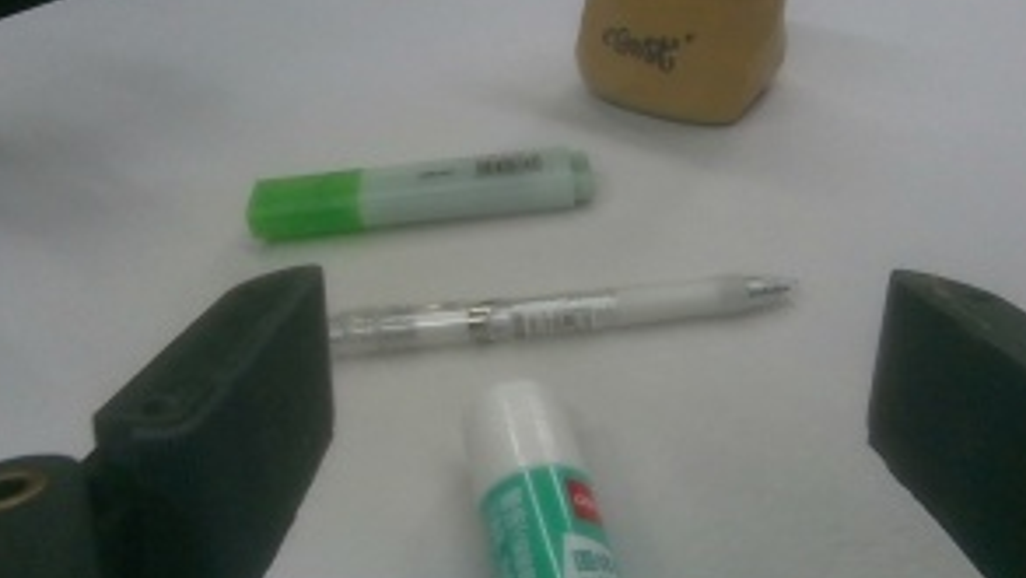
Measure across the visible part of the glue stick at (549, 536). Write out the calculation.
Physical span ≈ 2.2 cm
Edges: (492, 549), (601, 525)
Span in the image = √((601 - 492)² + (549 - 525)²) = 112 px
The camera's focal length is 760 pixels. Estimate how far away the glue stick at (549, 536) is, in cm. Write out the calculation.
Depth = focal length · physical span / span in the image = 760 · 2.2 / 112 = 14.9 cm
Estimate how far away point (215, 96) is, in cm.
36.8
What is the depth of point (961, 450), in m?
0.085
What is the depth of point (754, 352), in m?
0.216
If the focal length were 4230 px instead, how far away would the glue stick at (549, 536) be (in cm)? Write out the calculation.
Depth = focal length · physical span / span in the image = 4230 · 2.2 / 112 = 83.1 cm
